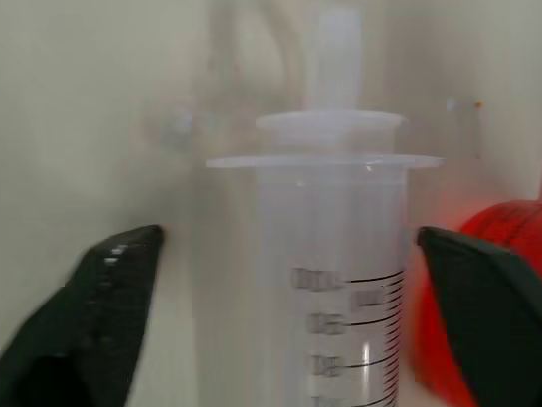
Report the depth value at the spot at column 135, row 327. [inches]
about 3.0 inches

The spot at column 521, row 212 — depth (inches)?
about 5.1 inches

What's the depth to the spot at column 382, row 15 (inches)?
about 4.6 inches

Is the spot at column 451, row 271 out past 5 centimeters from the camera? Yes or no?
yes

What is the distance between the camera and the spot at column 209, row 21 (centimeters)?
about 9.9 centimeters

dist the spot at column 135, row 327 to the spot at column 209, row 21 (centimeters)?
about 7.6 centimeters

